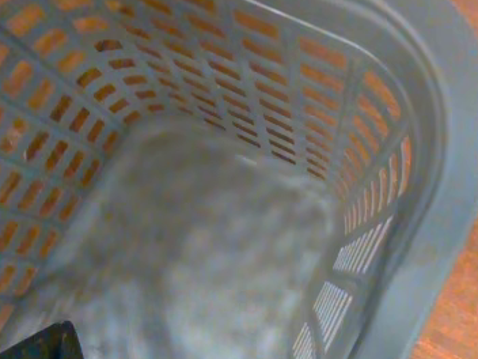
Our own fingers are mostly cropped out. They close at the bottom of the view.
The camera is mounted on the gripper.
Input: Tell me how much farther the gripper must advance to line up with the grey basket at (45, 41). (in centimeters) Leave out the unit.
Output: 25.0
Input: Figure out if the end effector must move up or down in its own image frame to point at the grey basket.
Output: up
Input: What's the horizontal offset of the grey basket from the tool tip in this view, in centimeters?
Output: left by 18.0
